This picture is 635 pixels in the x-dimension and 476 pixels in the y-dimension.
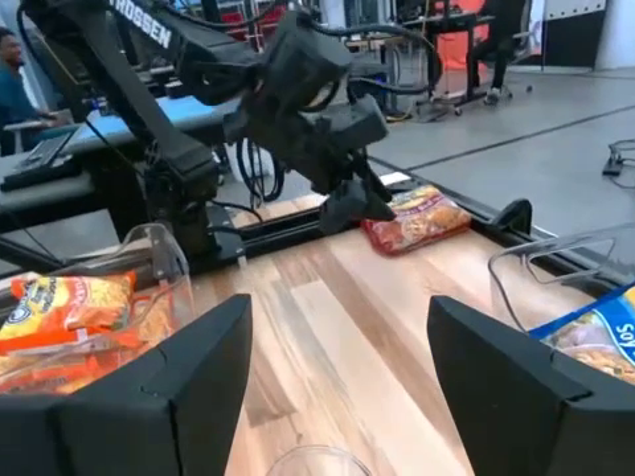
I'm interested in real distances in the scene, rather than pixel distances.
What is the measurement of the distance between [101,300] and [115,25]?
0.34 m

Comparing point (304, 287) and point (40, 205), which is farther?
point (40, 205)

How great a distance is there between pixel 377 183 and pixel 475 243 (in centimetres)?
17.3

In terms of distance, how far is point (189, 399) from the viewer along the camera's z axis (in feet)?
0.20

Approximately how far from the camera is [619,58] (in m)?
5.18

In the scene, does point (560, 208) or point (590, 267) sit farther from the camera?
point (560, 208)

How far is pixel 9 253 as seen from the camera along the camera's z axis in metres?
0.53

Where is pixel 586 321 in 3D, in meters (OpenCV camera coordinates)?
(0.200, 0.062, 0.320)

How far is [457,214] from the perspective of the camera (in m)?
0.59

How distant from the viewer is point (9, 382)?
37.5 cm

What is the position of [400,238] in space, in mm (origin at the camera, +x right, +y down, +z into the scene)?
(110, 1, 573)

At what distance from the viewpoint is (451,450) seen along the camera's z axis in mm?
315

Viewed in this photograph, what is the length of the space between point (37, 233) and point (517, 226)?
0.89 m

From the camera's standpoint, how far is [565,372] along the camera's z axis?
68 mm

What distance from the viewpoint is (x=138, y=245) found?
54.9 centimetres

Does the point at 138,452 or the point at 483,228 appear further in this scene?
the point at 483,228

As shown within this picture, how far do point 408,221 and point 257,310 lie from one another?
0.765 ft
